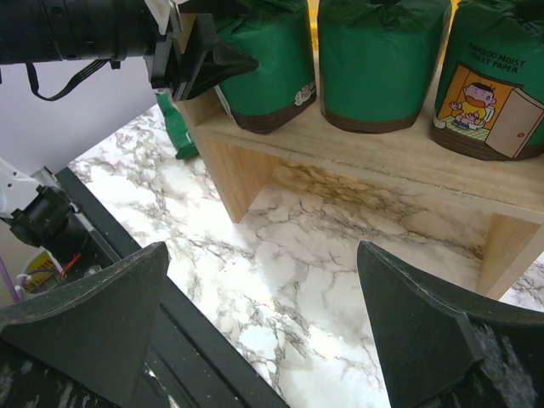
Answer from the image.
[request] Which direction, left or right, aligns the end effector with the green-wrapped roll at pixel x=378, y=44?
[reply] Right, I think.
[request] What is the forward (approach-axis) distance from the jaw tips to the cartoon label at pixel x=488, y=110?
[reply] Roughly 15.1 centimeters ahead of the tips.
[request] You're trying to reach the cartoon label at pixel x=488, y=110. Move left or right?
[reply] Going by the photo, right.
[request] Give the along-axis distance from the fingertip plane to the green-wrapped roll at pixel x=378, y=44.
[reply] Around 19.4 centimeters to go.
[request] sideways move needed to align with the marble at pixel x=273, y=278?
[reply] 0.6 centimeters to the right or so.
